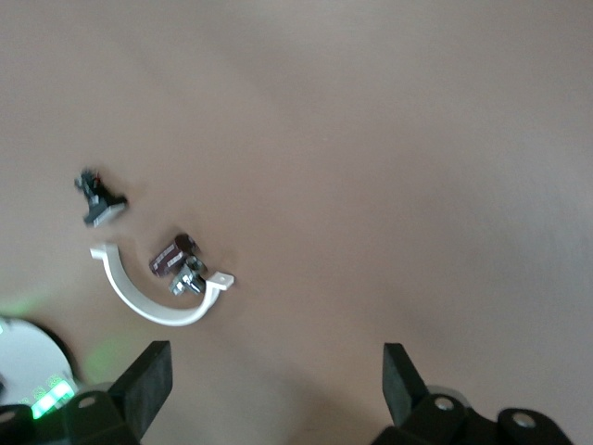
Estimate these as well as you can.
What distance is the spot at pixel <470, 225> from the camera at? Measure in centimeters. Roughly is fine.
~36 centimeters
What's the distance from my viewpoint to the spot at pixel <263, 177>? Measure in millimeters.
~392 millimeters
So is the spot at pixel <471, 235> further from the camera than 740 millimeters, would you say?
no
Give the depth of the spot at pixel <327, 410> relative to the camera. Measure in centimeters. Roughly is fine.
~50 centimeters
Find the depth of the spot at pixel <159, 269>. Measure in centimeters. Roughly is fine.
~45 centimeters
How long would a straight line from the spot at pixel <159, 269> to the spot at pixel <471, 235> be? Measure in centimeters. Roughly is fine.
~36 centimeters
